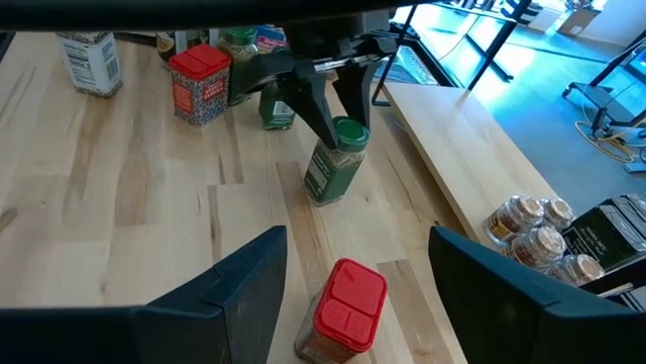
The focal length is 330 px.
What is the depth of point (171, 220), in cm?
33.8
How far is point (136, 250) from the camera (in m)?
0.310
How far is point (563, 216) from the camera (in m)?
0.359
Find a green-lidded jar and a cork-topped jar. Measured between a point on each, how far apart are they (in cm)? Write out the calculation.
Green-lidded jar: pixel (335, 163), depth ≈ 35.0 cm
Cork-topped jar: pixel (517, 216), depth ≈ 35.8 cm
Gap in the image plane ≈ 20.9 cm
Depth gap = 35.8 - 35.0 = 0.8 cm
Straight-line distance = √(gap in the image plane² + depth gap²) = √(20.9² + 0.8²) = 20.9 cm
